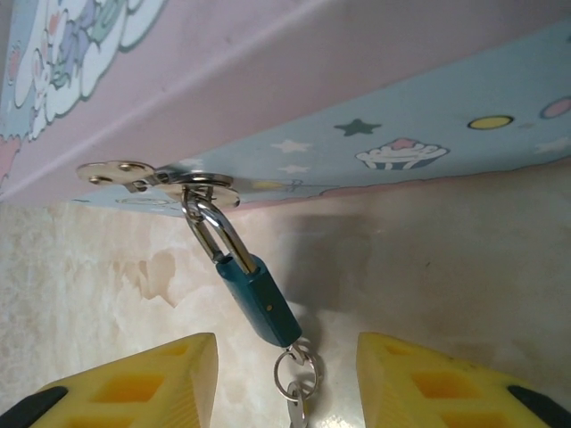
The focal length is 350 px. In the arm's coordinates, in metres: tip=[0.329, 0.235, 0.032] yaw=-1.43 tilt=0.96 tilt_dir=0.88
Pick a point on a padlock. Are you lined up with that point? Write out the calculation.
Padlock: at (263, 303)
Spot straight below the gripper: (333, 341)
Error right in the image ≈ -0.005 m
Error up in the image ≈ 0.013 m
Image right, in the arm's axes = (cos(yaw), sin(yaw)) = (cos(-1.43), sin(-1.43)) = (0.140, -0.990)
Image up, in the arm's axes = (-sin(yaw), cos(yaw)) = (0.990, 0.140)
Move = error right × image right + error up × image up = -0.005 × (0.140, -0.990) + 0.013 × (0.990, 0.140) = (0.012, 0.007) m
Target = tip + move = (0.329, 0.235) + (0.012, 0.007) = (0.341, 0.242) m
Length of the move = √(0.012² + 0.007²) = 0.014 m
Lined up (within 0.02 m)? 0.014 < 0.02, so yes
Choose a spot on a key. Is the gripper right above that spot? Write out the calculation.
Key: at (296, 415)
Spot straight below the gripper: (333, 341)
Error right in the image ≈ -0.016 m
Error up in the image ≈ -0.024 m
Image right, in the arm's axes = (cos(yaw), sin(yaw)) = (cos(-1.43), sin(-1.43)) = (0.140, -0.990)
Image up, in the arm's axes = (-sin(yaw), cos(yaw)) = (0.990, 0.140)
Move = error right × image right + error up × image up = -0.016 × (0.140, -0.990) + (-0.024) × (0.990, 0.140) = (-0.026, 0.012) m
Target = tip + move = (0.329, 0.235) + (-0.026, 0.012) = (0.303, 0.247) m
Length of the move = √((-0.026)² + 0.012²) = 0.029 m
Lined up (within 0.02 m)? 0.029 ≥ 0.02, so no
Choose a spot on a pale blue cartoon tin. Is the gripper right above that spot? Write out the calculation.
Pale blue cartoon tin: at (419, 116)
Spot straight below the gripper: (333, 341)
Error right in the image ≈ 0.048 m
Error up in the image ≈ 0.043 m
Image right, in the arm's axes = (cos(yaw), sin(yaw)) = (cos(-1.43), sin(-1.43)) = (0.140, -0.990)
Image up, in the arm's axes = (-sin(yaw), cos(yaw)) = (0.990, 0.140)
Move = error right × image right + error up × image up = 0.048 × (0.140, -0.990) + 0.043 × (0.990, 0.140) = (0.049, -0.042) m
Target = tip + move = (0.329, 0.235) + (0.049, -0.042) = (0.378, 0.193) m
Length of the move = √(0.049² + (-0.042)²) = 0.065 m
Lined up (within 0.02 m)? 0.065 ≥ 0.02, so no
